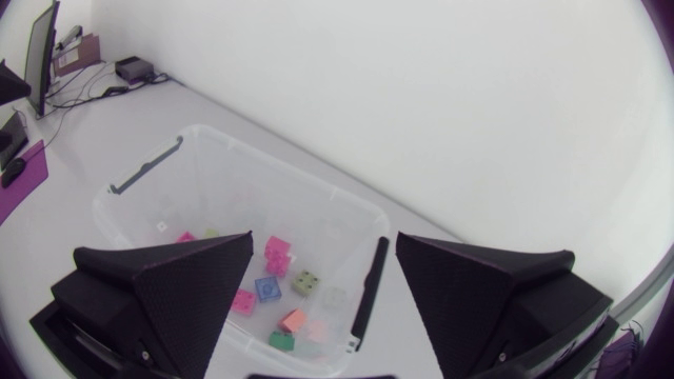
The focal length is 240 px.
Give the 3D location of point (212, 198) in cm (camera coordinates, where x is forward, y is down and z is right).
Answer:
(33.8, 3.2, -17.7)

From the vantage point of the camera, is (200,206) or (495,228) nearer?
(200,206)

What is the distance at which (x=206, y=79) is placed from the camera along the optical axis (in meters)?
0.649

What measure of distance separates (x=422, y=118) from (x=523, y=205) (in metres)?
0.315

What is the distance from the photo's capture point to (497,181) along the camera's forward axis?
16.47 inches

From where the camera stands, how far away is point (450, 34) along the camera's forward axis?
1.085ft

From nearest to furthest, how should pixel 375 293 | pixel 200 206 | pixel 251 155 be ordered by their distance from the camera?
pixel 375 293 → pixel 251 155 → pixel 200 206

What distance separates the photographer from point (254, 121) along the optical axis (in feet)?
2.114

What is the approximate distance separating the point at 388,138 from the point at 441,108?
13.3cm

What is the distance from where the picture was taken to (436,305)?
6.8 centimetres

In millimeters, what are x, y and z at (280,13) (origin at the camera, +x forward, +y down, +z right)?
(445, -374, -107)

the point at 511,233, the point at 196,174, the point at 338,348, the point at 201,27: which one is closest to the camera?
the point at 338,348

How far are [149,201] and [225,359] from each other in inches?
9.04

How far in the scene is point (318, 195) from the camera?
0.276 metres

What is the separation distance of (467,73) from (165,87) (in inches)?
35.39

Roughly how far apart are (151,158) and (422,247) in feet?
0.986

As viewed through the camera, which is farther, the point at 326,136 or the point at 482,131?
the point at 326,136

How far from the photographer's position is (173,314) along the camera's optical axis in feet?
0.152

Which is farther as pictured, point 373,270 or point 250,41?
point 250,41

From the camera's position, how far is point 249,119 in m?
0.647

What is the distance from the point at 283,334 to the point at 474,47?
0.537 m

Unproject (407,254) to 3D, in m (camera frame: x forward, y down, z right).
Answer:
(0.094, 0.032, 0.033)

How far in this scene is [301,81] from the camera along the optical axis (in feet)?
1.700
